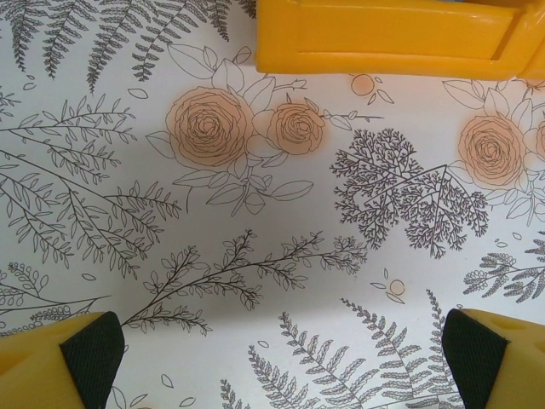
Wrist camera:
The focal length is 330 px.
**Which is farther out, the point at <19, 354> or the point at <108, 287>?**
The farther one is the point at <108, 287>.

**Which has the lower depth value, the orange bin near <392, 38> or the point at <409, 181>?**
The orange bin near <392, 38> is closer to the camera.

**what's the gap in depth from the point at <484, 365> to the point at <298, 225>**
The point at <298, 225> sits 7.9 centimetres further back.

**Need depth of the point at <329, 315> from the camera.**
It's 15.2 centimetres away.

**Camera-to-point at <261, 251> range?**
15.1 centimetres or so.

**How far from the point at <108, 287> is the orange bin near <392, 38>?**
Looks like 15.6 centimetres.

**What's the distance between the point at <261, 251> and the point at <484, 365>?**
Approximately 9.4 centimetres.

